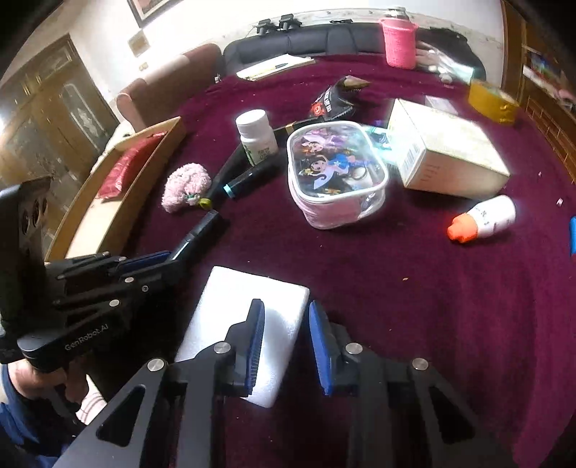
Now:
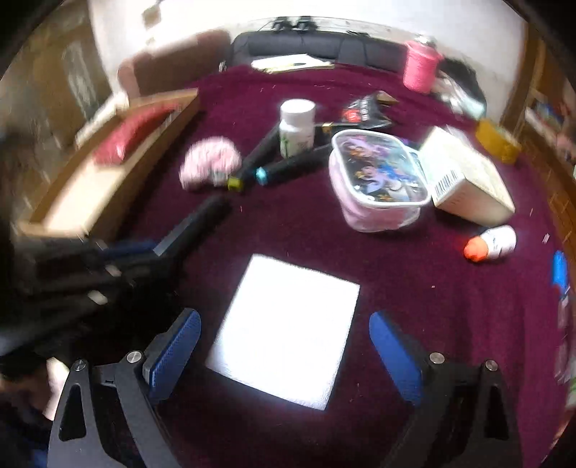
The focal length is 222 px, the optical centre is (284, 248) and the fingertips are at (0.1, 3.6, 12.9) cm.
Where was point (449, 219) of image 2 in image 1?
[429, 198]
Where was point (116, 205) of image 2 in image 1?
[117, 233]
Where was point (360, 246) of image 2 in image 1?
[323, 244]
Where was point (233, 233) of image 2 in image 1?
[201, 251]
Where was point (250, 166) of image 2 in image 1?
[219, 183]
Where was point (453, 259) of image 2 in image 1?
[434, 243]
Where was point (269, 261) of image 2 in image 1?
[225, 272]
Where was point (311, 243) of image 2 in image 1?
[271, 249]
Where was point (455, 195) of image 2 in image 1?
[422, 170]
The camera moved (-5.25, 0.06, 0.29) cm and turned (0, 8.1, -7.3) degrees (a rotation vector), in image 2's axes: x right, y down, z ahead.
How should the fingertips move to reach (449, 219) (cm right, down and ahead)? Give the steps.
Match in image 1: (429, 198)
Lens distortion: too large to triangulate
Depth ~ 16.8 cm
Right of the camera ~ 16.0 cm
Down from the camera ~ -2.8 cm
Offset = (right, down, depth) - fingertips = (16.0, -2.8, 16.8) - (0.1, 3.6, 12.9) = (15.9, -6.4, 3.9) cm
Between the fingers? no
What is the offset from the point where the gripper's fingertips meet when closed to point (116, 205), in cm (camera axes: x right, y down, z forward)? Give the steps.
Match in image 1: (117, 233)
Lens distortion: too large to triangulate
Depth ~ 17.2 cm
Right of the camera ~ -16.8 cm
Down from the camera ~ -4.3 cm
Offset = (right, down, depth) - fingertips = (-16.8, -4.3, 17.2) - (0.1, 3.6, 12.9) = (-16.9, -7.9, 4.3) cm
Between the fingers? no
